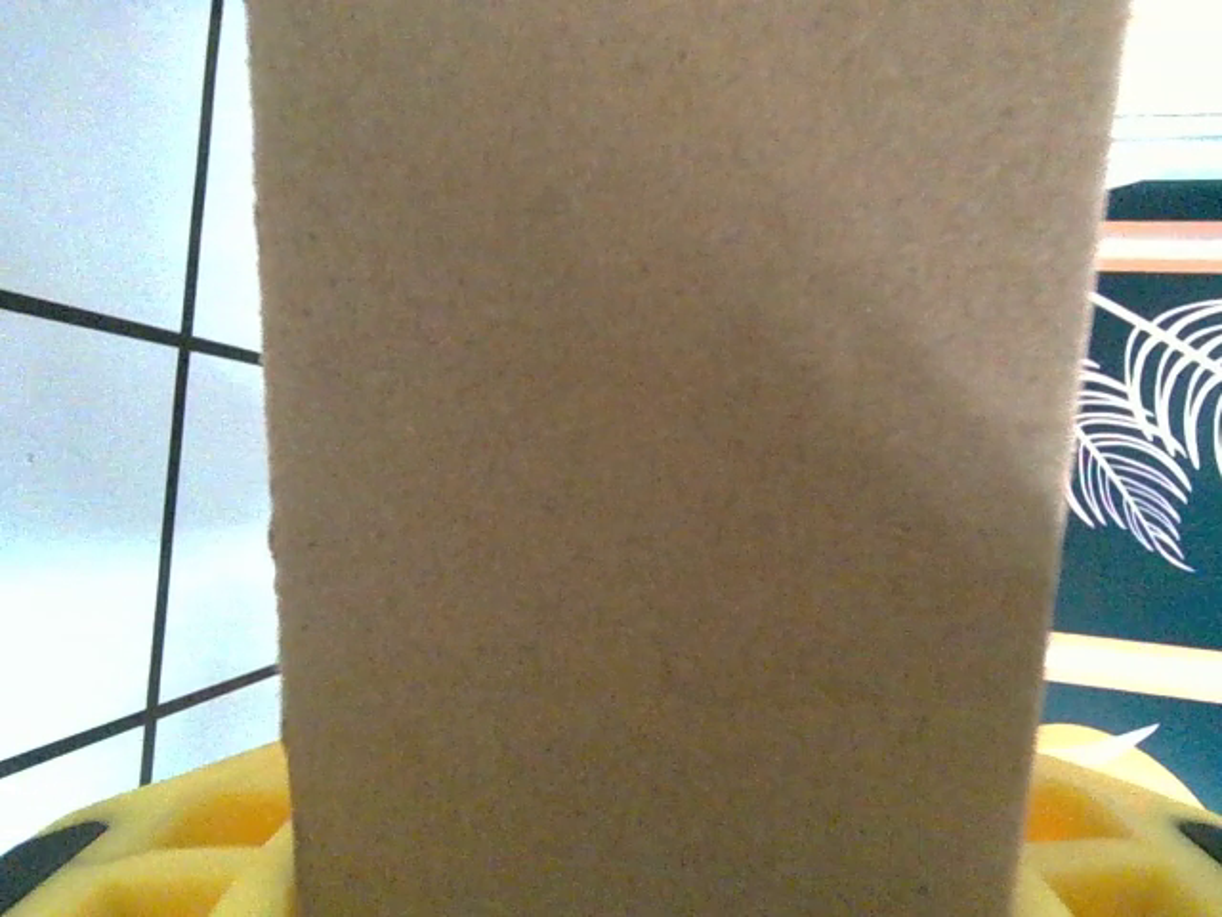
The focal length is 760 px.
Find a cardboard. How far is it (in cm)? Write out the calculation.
Location: (673, 310)
Edge pixels: (272, 458), (1066, 458)
Size in pixels = 1066 − 272 = 794 px
Actual size ≈ 5.1 cm
Depth = focal length × actual size ÷ size in pixels = 760 × 5.1 ÷ 794 = 4.9 cm
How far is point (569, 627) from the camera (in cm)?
5.0
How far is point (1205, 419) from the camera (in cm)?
60.9
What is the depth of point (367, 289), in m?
0.05
